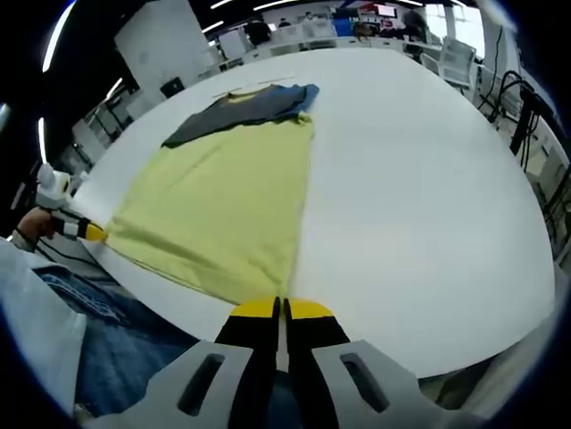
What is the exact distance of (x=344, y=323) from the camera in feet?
0.336

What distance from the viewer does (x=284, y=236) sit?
149 millimetres

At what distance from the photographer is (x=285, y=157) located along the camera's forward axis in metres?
0.206

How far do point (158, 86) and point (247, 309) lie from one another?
350.1 cm

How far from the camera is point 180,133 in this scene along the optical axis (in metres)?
0.350

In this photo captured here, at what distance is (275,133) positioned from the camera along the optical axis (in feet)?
0.798

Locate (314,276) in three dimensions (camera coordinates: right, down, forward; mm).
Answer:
(23, 44, 127)

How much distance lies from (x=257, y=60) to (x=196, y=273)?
253.0cm

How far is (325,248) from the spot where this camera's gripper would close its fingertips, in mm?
38

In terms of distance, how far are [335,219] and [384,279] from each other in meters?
0.061

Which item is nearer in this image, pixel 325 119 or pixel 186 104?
pixel 325 119

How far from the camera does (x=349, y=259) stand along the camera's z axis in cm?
12.6

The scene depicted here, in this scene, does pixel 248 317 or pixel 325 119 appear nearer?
pixel 248 317

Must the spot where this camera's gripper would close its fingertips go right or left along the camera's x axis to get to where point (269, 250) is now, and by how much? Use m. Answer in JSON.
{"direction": "left", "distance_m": 0.021}

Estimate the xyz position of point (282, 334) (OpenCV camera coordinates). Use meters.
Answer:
(0.000, 0.080, 0.108)

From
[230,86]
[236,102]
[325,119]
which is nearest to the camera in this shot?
[325,119]

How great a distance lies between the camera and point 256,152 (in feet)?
0.749

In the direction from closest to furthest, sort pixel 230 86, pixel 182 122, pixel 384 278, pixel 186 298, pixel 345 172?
pixel 384 278 < pixel 186 298 < pixel 345 172 < pixel 182 122 < pixel 230 86

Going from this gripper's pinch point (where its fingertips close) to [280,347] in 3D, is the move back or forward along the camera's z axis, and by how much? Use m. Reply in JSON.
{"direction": "back", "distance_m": 0.025}

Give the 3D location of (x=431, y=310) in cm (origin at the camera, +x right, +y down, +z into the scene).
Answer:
(10.1, 6.5, 8.5)

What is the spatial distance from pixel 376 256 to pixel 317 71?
0.511 metres

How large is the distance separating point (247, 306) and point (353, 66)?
612 mm

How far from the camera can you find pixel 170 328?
12.7 centimetres

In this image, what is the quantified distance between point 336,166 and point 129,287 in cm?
28.4

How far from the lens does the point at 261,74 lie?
0.531 metres

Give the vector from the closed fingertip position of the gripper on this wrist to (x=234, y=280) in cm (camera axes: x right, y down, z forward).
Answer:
(-4.9, -0.4, 1.1)
